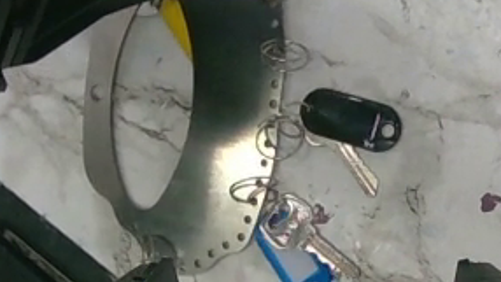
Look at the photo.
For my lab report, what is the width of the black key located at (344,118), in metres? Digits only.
0.022
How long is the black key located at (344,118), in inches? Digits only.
1.9
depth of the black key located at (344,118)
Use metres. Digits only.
0.315
